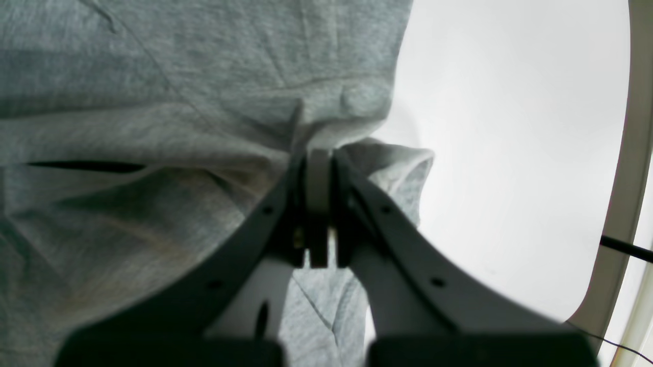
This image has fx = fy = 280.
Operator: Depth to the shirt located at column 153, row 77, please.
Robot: 5.3 in
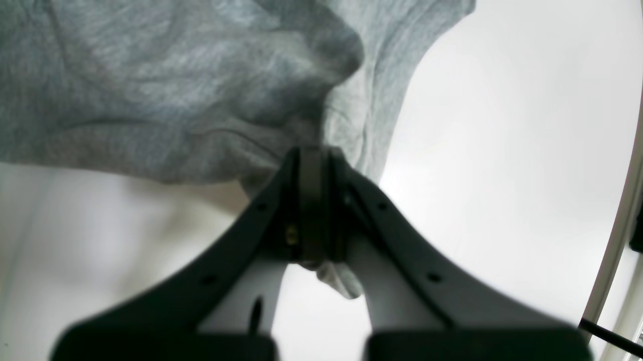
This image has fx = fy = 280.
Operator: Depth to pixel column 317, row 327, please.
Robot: 7.9 in
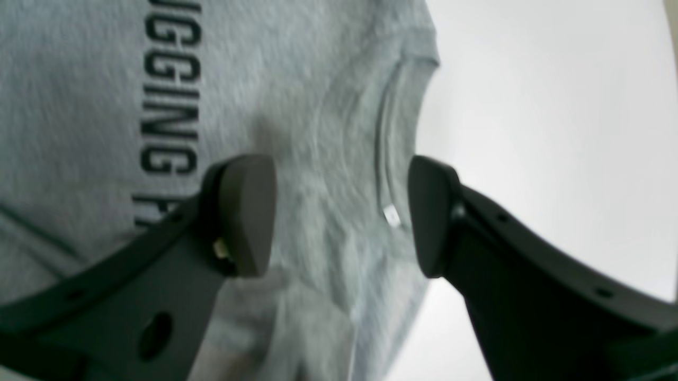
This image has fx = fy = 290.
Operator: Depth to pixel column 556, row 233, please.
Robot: 10.3 in
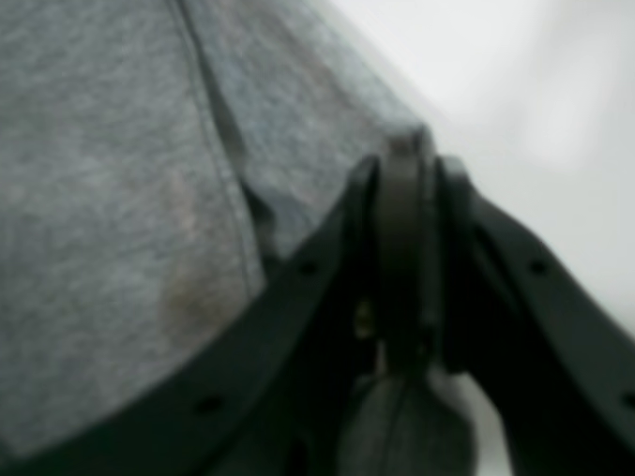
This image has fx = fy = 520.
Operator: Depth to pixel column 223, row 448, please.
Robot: 2.2 in
